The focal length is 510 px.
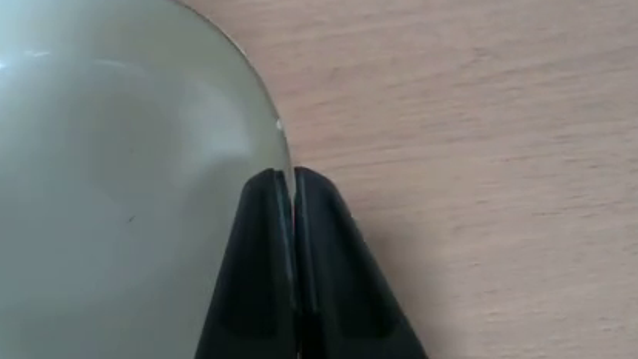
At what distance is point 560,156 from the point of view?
6.62 inches

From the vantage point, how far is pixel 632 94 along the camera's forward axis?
17.7 cm

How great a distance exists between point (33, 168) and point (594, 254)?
17.6 cm

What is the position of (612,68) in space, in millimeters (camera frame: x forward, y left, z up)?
(182, -96, 36)

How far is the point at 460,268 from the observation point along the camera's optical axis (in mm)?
153

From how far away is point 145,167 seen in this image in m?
0.160

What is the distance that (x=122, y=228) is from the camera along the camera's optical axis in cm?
15.8

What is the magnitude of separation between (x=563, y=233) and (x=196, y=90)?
0.388 feet

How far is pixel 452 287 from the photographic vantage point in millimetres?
151

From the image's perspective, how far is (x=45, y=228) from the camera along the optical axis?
157 millimetres

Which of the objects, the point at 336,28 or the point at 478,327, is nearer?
the point at 478,327

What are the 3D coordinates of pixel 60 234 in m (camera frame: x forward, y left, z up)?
(0.158, 0.086, -0.018)

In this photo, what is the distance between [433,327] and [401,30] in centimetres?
10.6

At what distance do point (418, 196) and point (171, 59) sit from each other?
0.292ft

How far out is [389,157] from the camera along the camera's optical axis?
0.552ft

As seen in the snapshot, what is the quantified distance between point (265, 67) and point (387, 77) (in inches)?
1.70

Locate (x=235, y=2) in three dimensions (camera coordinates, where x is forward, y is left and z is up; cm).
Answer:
(19.8, 3.3, 7.0)

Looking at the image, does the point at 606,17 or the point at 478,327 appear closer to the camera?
the point at 478,327

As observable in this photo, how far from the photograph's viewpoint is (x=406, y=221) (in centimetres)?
15.9

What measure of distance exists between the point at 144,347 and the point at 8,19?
0.382ft
